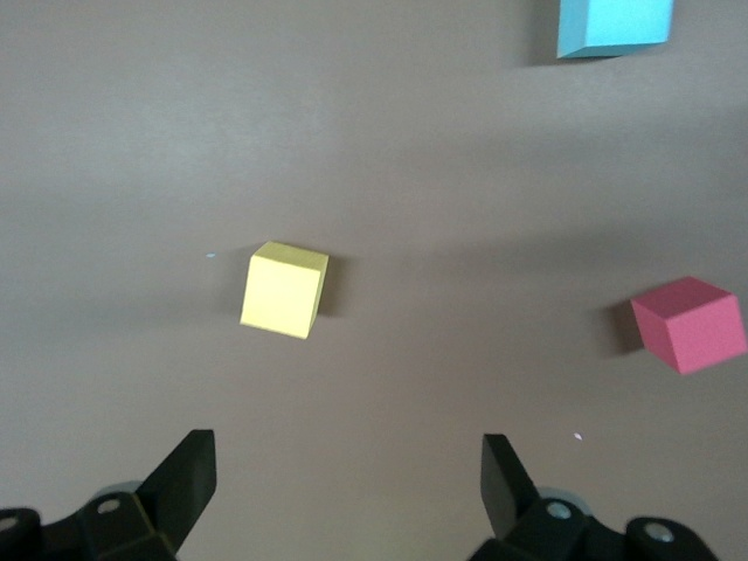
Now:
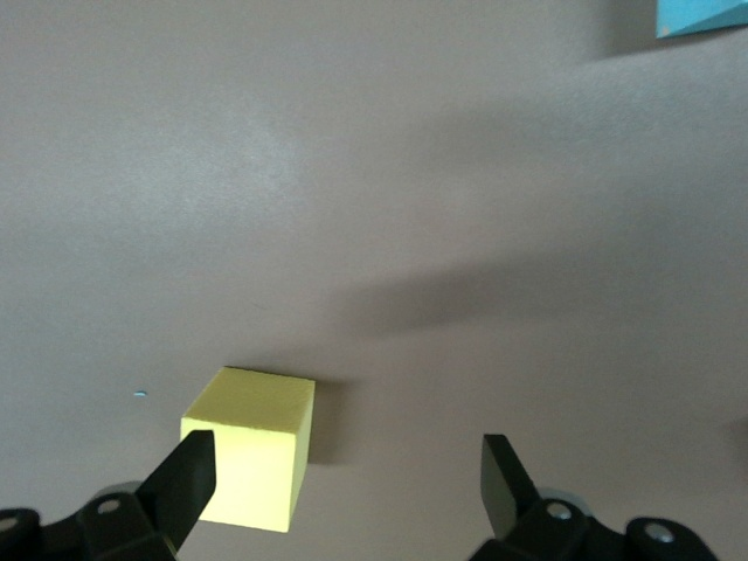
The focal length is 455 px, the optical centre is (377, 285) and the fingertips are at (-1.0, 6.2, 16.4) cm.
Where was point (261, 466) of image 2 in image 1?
[295, 289]
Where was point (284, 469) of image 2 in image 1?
[310, 292]
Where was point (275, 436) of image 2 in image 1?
[307, 271]
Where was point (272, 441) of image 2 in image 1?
[305, 273]
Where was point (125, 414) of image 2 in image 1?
[199, 267]
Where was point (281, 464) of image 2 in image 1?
[308, 289]
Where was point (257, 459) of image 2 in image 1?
[294, 285]
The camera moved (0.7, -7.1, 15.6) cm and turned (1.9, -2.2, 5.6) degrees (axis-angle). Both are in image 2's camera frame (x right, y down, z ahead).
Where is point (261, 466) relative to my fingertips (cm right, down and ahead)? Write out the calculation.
Match in image 1: (295, 289)
Lens distortion: small
With the camera's turn undone = (295, 289) rotated by (-1.9, 2.2, -5.6) degrees = (314, 311)
Disparity in y = 311 - 466 = -155 px
Pixels from centre = 311 - 285 = 26 px
Depth = (focal length × move down - pixels from centre × move ahead) / disparity = (455 × (-7.1) - 26 × 15.6) / (-155) = (-3230.5 - 405.6) / (-155) = -3636.1 / (-155) = 23.5 cm
Right of the camera = (x - centre x) × depth / focal length = (261 - 377) × 23.5 / 455 = -6.0 cm
Down from the camera = (y - centre y) × depth / focal length = (466 - 285) × 23.5 / 455 = 9.3 cm
From the fingertips = (right, down, depth) - fingertips = (-6.0, 9.3, 23.5) - (-1.0, 6.2, 16.4) = (-5.0, 3.1, 7.1) cm
Between the fingers? no
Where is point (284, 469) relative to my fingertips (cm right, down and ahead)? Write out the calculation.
Match in image 1: (310, 292)
Lens distortion: small
With the camera's turn undone = (310, 292) rotated by (-1.9, 2.2, -5.6) degrees = (329, 313)
Disparity in y = 313 - 469 = -156 px
Pixels from centre = 313 - 285 = 28 px
Depth = (focal length × move down - pixels from centre × move ahead) / disparity = (455 × (-7.1) - 28 × 15.6) / (-156) = (-3230.5 - 436.8) / (-156) = -3667.3 / (-156) = 23.5 cm
Right of the camera = (x - centre x) × depth / focal length = (284 - 377) × 23.5 / 455 = -4.8 cm
Down from the camera = (y - centre y) × depth / focal length = (469 - 285) × 23.5 / 455 = 9.5 cm
From the fingertips = (right, down, depth) - fingertips = (-4.8, 9.5, 23.5) - (-1.0, 6.2, 16.4) = (-3.8, 3.3, 7.1) cm
Between the fingers? no
